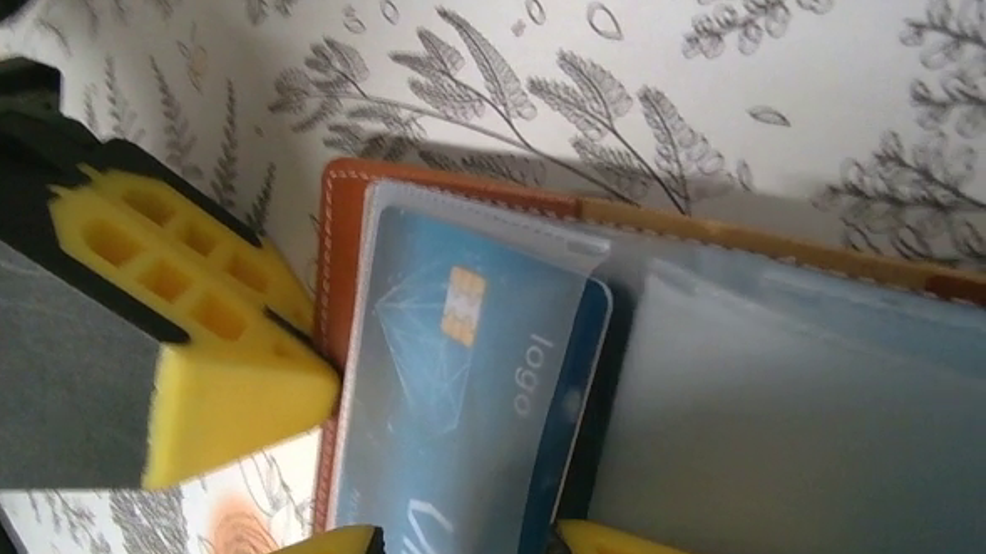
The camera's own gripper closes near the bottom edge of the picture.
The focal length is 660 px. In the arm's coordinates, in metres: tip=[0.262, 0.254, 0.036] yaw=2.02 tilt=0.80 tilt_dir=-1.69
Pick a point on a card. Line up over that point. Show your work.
Card: pixel (466, 405)
Spot straight below the gripper: (500, 534)
Gap right in the picture: about -0.007 m
Gap up in the picture: about 0.019 m
Picture right, in the arm's axes = (cos(yaw), sin(yaw)) = (cos(2.02), sin(2.02)) = (-0.434, 0.901)
Picture up, in the arm's axes = (-sin(yaw), cos(yaw)) = (-0.901, -0.434)
Move = gap right * picture right + gap up * picture up = -0.007 * (-0.434, 0.901) + 0.019 * (-0.901, -0.434) = (-0.014, -0.015) m
New position = tip + move = (0.262, 0.254) + (-0.014, -0.015) = (0.248, 0.239) m
Length of the move = sqrt((-0.014)^2 + (-0.015)^2) = 0.021 m
Lined up already (within 0.02 m)? 0.021 >= 0.02, so no
